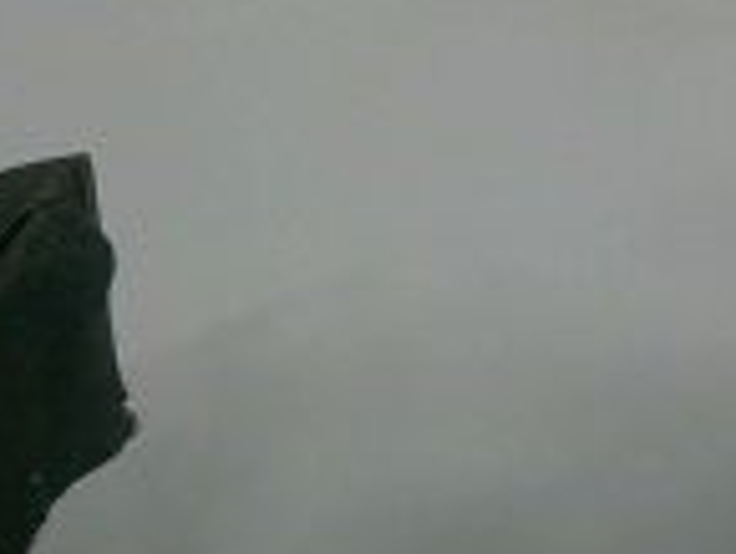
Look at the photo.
point (x=677, y=510) depth (from camera) (mm): 129
point (x=27, y=190) range from camera (mm): 87
closer to viewer point (x=230, y=134) vs point (x=505, y=526): point (x=505, y=526)
depth reading for point (x=647, y=22) (mm): 181
